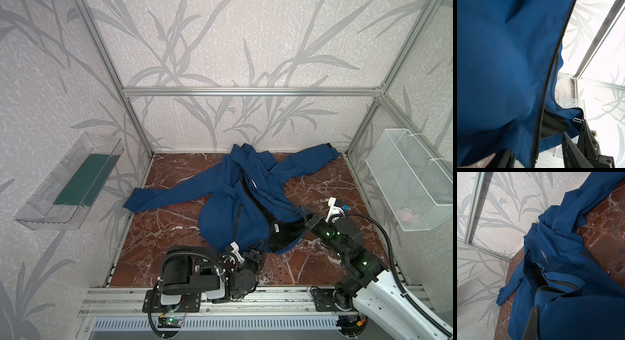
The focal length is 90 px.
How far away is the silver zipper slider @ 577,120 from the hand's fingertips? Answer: 17.9 cm
